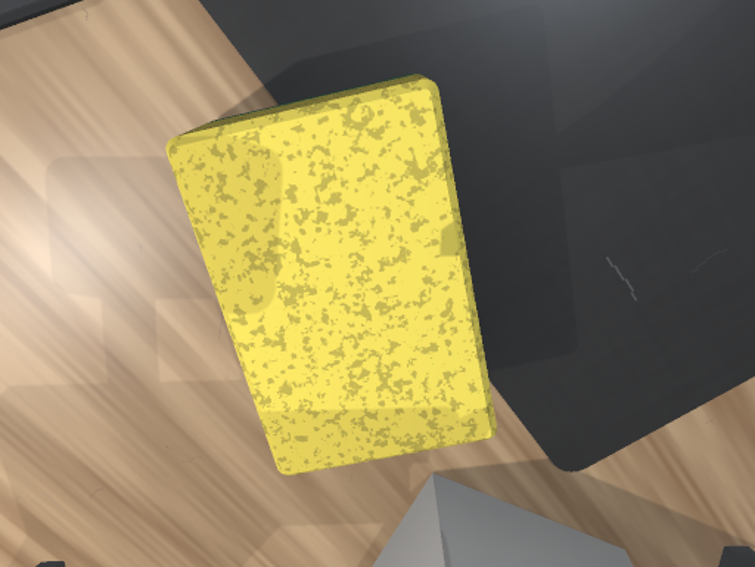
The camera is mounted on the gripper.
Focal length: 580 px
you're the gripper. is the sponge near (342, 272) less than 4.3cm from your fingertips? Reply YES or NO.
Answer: NO.
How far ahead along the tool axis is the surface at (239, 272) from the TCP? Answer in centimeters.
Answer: Around 7cm.
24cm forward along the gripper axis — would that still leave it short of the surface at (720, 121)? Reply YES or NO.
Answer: NO.
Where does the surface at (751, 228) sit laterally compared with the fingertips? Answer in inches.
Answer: Right 4in.
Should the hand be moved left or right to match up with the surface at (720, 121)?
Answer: Right.
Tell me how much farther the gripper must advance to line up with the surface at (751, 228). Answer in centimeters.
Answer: Around 11cm.
